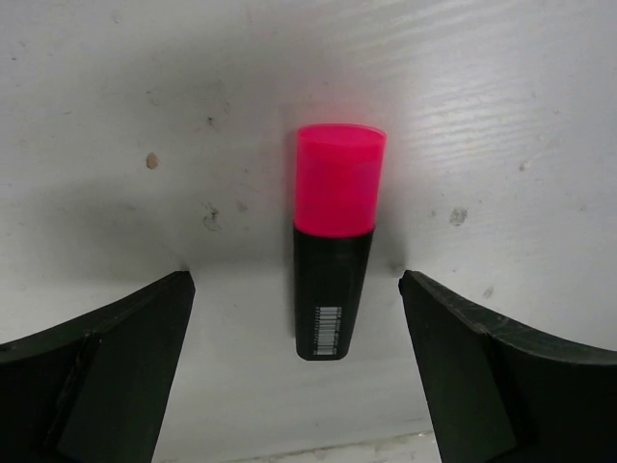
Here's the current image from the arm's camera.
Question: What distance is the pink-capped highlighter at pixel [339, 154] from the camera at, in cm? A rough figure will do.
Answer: around 11 cm

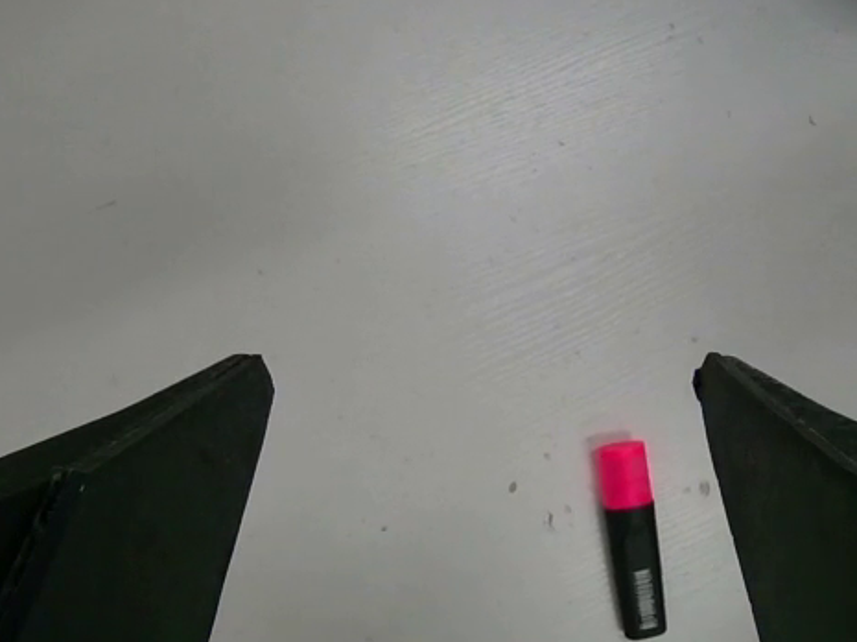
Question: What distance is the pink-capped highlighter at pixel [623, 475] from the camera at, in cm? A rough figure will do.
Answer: around 38 cm

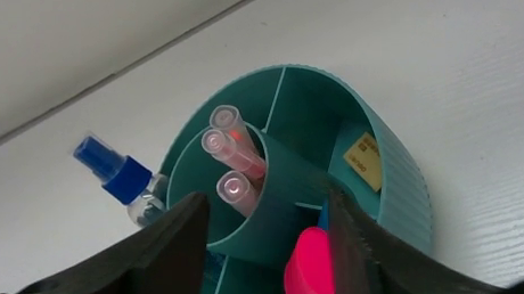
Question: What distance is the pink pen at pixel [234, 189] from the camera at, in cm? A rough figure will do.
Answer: around 18 cm

